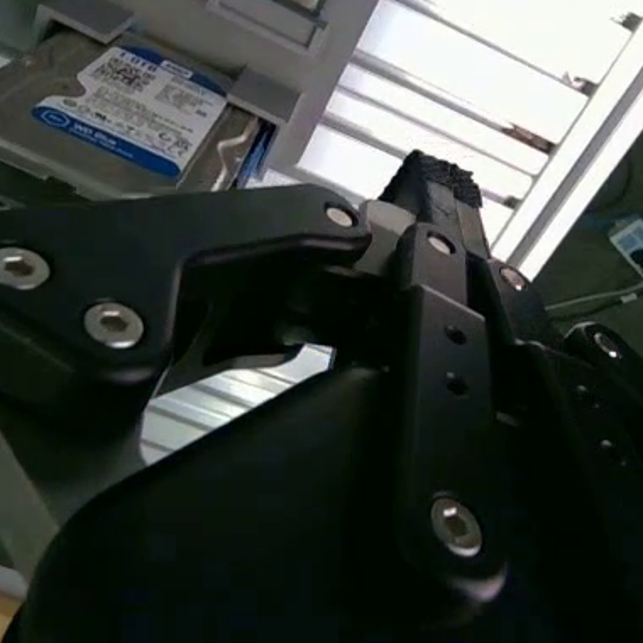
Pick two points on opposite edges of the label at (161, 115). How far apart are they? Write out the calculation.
Physical span ≈ 5.7 cm
Endpoints: (79, 79), (206, 135)
Span in the image = √((206 − 79)² + (135 − 79)²) = 139 px
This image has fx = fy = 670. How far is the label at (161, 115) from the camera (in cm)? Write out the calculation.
Depth = focal length × physical span ÷ span in the image = 670 × 5.7 ÷ 139 = 27.5 cm
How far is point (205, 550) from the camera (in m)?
0.058
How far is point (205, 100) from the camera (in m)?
0.323
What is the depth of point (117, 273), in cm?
7.8
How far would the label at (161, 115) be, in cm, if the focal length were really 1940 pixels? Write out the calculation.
Depth = focal length × physical span ÷ span in the image = 1940 × 5.7 ÷ 139 = 79.6 cm
